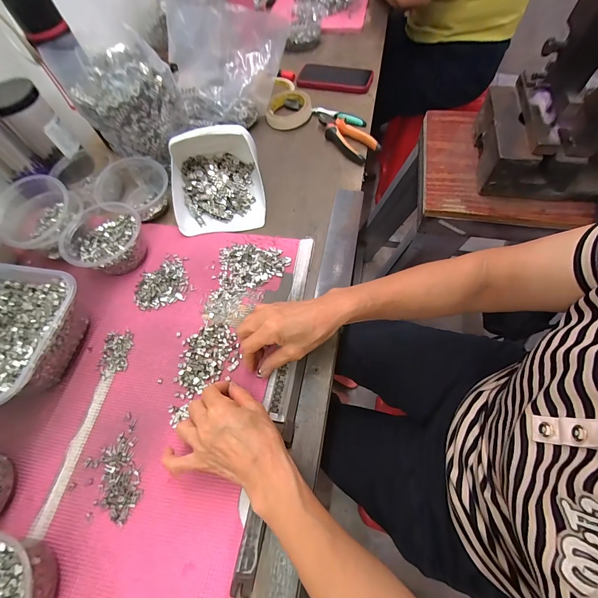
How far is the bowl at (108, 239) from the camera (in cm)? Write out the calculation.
Edge pixels: (58, 243), (146, 243)
Actual size ≈ 13.8 cm
Size in pixels = 146 - 58 = 88 px
Focal length ≈ 300 px
Depth = focal length · actual size / size in pixels = 300 · 13.8 / 88 = 47.0 cm
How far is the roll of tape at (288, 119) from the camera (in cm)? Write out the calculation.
Edge pixels: (265, 113), (311, 113)
Actual size ≈ 10.0 cm
Size in pixels = 311 - 265 = 46 px
Depth = focal length · actual size / size in pixels = 300 · 10.0 / 46 = 65.2 cm
